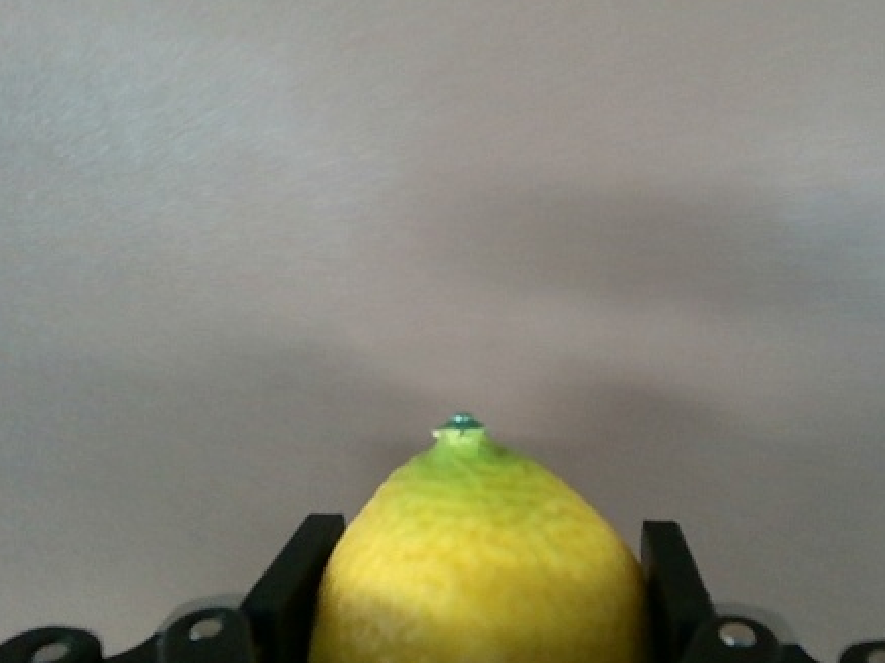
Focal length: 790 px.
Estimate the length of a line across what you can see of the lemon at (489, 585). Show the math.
True size ≈ 5.3 cm
Endpoints: (322, 585), (643, 585)
Size in pixels = 643 − 322 = 321 px
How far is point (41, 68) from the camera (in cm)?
20.7
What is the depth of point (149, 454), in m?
0.221
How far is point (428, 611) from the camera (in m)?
0.113
